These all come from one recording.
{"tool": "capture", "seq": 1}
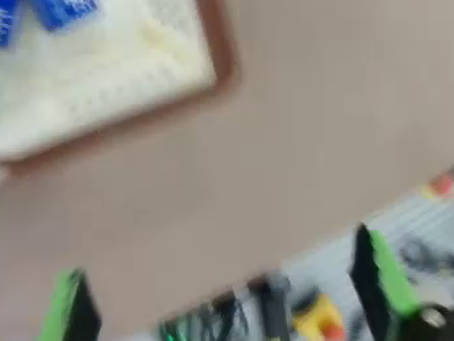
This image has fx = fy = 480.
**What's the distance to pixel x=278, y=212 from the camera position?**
It's roughly 595 millimeters from the lens.

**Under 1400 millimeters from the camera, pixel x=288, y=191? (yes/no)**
Yes

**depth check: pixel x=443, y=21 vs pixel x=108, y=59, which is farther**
I think pixel x=443, y=21.

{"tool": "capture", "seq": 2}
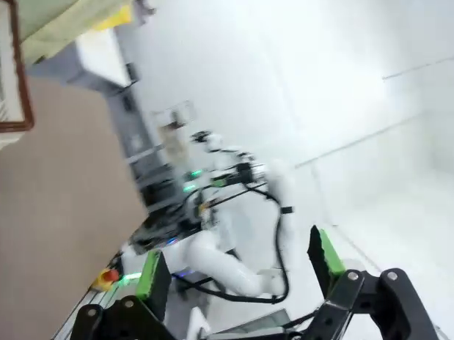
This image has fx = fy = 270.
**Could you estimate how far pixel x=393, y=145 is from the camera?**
It's roughly 3910 millimeters from the lens.

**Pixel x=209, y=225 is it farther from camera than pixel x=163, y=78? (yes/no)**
No

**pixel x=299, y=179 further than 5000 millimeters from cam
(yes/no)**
No

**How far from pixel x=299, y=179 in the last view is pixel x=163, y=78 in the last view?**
Just about 2755 millimeters.

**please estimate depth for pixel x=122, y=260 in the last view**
About 986 millimeters from the camera.

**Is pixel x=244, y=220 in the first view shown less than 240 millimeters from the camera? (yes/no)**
No

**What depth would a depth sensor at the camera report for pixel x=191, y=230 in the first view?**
Maybe 559 millimeters.

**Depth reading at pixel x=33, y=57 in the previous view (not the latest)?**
Pixel x=33, y=57 in the previous view (not the latest) sits about 411 millimeters away.

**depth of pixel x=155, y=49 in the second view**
Around 3998 millimeters.

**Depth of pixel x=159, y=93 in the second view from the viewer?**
Pixel x=159, y=93 in the second view sits about 4161 millimeters away.

